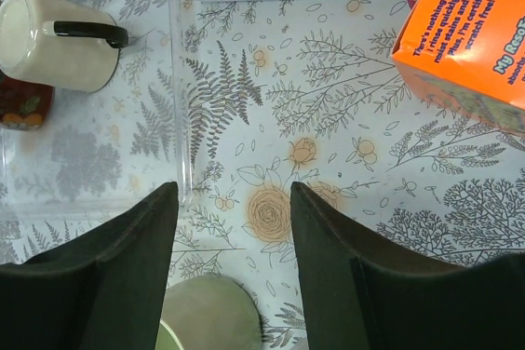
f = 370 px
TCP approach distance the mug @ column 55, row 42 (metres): 0.197
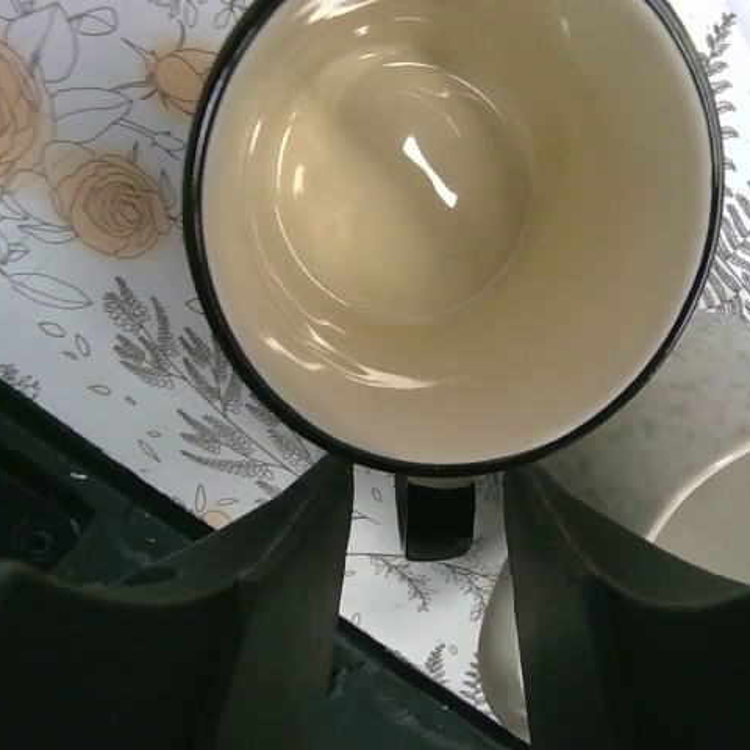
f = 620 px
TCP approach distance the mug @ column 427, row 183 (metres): 0.070
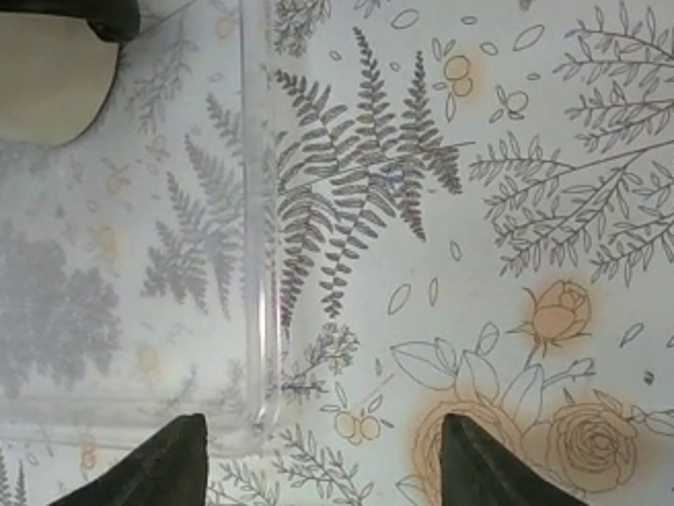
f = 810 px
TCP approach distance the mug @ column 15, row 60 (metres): 0.198
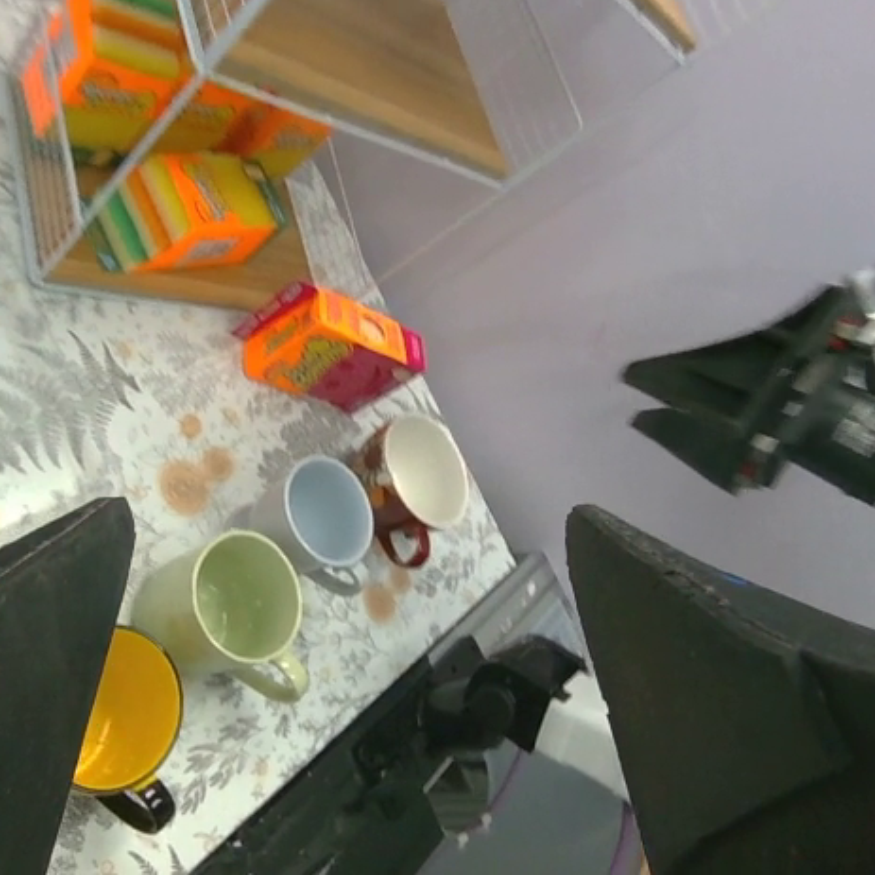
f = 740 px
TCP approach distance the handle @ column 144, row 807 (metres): 0.017
